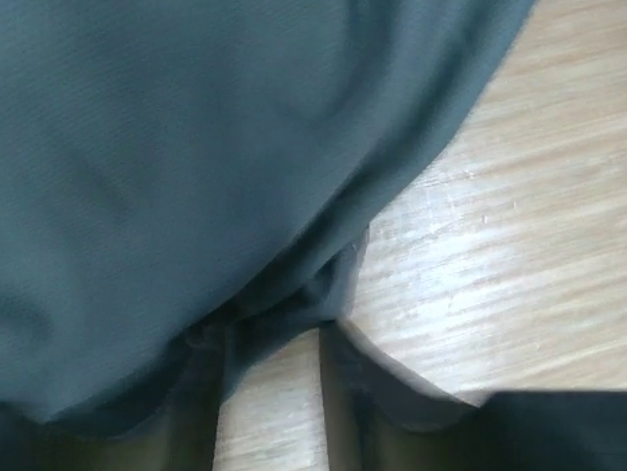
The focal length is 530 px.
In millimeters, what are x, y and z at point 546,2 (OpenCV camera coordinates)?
(63, -63, 146)

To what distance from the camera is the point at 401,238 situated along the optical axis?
0.501 feet

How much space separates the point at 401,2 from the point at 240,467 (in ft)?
0.456

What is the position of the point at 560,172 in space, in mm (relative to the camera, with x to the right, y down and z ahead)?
(71, -18, 155)

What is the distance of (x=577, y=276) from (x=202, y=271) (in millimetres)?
112

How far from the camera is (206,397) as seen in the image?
86 millimetres

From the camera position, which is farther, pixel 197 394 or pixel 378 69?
pixel 378 69

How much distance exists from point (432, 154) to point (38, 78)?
0.102 metres

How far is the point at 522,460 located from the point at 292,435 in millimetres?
137

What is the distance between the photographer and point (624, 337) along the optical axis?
0.168m

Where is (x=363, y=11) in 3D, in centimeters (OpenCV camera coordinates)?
(1.3, -5.7, 13.6)

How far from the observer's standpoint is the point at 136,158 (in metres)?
0.137

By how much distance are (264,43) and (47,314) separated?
9.3 centimetres

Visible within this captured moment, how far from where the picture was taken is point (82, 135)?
0.133m

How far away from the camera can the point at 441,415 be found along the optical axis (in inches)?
2.77

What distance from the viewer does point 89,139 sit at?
13.3cm

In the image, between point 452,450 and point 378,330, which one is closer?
point 452,450

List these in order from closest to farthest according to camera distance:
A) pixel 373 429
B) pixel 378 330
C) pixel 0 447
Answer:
pixel 0 447
pixel 373 429
pixel 378 330

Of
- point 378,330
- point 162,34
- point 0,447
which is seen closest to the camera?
point 0,447

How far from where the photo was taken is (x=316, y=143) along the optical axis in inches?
5.45

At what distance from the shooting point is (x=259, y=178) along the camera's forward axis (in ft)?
0.460

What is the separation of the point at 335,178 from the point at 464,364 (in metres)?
0.072

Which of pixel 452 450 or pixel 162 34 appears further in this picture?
pixel 162 34
